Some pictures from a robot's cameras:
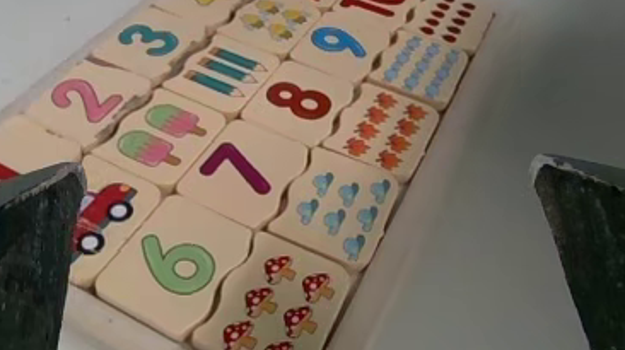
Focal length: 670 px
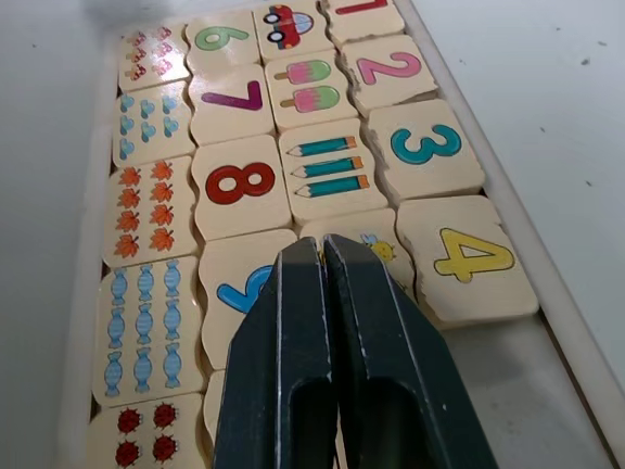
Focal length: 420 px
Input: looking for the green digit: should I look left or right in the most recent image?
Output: left
